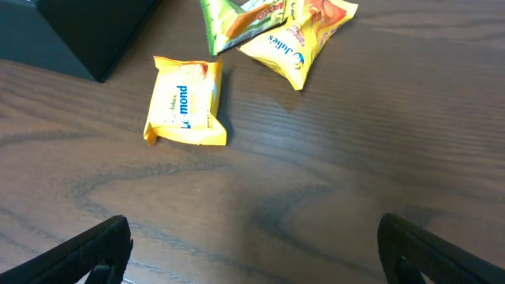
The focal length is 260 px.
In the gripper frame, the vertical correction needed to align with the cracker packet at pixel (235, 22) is 7.3 cm up.
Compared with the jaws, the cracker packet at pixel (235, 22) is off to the left.
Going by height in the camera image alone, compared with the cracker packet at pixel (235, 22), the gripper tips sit lower.
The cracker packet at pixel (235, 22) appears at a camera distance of 22.7 cm.
